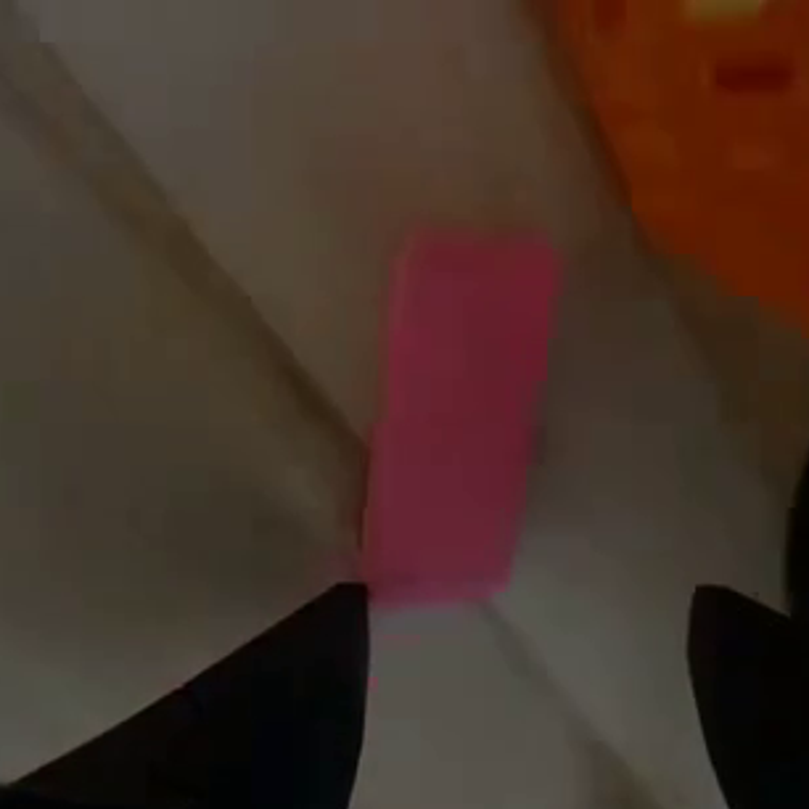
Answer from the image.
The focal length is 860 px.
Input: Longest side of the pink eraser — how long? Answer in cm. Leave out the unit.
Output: 5.1
